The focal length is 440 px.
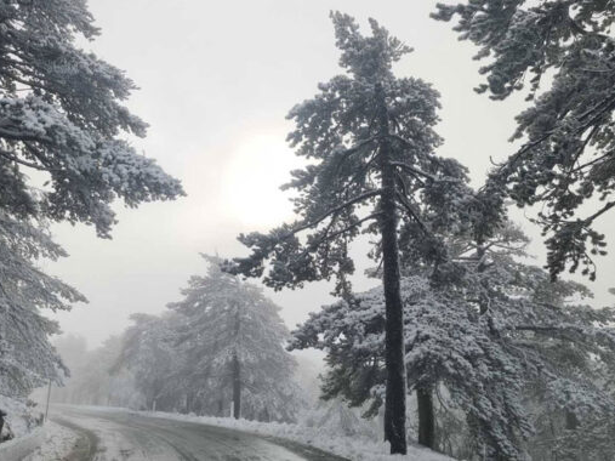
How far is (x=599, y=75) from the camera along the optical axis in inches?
261

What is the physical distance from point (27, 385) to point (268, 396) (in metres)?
16.6

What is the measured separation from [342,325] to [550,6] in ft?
30.9

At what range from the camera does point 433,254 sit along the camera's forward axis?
13091 millimetres

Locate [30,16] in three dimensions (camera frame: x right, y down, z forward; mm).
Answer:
(-6883, -5326, 10757)

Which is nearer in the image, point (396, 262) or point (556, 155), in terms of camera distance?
point (556, 155)

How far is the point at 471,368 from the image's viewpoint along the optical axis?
11.5m

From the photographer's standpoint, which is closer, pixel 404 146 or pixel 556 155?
pixel 556 155

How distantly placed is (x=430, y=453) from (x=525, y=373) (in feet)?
18.0

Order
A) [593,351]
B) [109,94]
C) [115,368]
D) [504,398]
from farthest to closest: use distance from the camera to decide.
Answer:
[115,368] → [593,351] → [504,398] → [109,94]

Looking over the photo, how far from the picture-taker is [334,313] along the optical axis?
13.9 m

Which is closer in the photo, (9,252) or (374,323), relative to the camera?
(374,323)

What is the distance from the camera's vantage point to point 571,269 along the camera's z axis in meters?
6.33

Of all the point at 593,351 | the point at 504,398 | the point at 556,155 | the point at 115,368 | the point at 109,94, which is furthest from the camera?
the point at 115,368

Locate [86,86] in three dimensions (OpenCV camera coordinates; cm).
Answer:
(-553, -360, 1087)

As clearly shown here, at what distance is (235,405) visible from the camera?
28.9 meters

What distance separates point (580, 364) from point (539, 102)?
1403 centimetres

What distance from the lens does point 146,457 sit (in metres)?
10.4

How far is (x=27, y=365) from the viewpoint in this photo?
1858 centimetres

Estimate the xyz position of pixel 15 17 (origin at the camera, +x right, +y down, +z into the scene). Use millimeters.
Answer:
(-7041, -5126, 10401)

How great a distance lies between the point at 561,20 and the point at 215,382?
29.9 metres

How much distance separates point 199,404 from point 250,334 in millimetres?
7683

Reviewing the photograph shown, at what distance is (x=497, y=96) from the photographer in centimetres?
741
